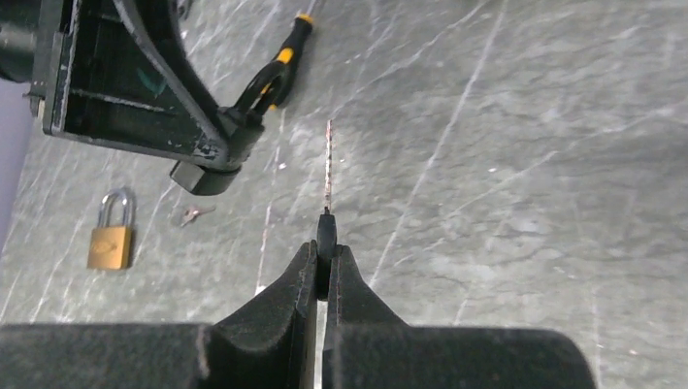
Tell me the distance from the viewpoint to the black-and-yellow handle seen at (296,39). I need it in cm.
Looks like 42.8 cm.
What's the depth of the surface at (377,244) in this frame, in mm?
Approximately 361 mm.
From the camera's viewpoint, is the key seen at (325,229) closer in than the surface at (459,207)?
Yes
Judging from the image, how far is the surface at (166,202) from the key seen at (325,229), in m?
It comes to 0.409 m.
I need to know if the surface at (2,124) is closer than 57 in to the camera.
Yes
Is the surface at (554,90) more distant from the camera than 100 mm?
Yes
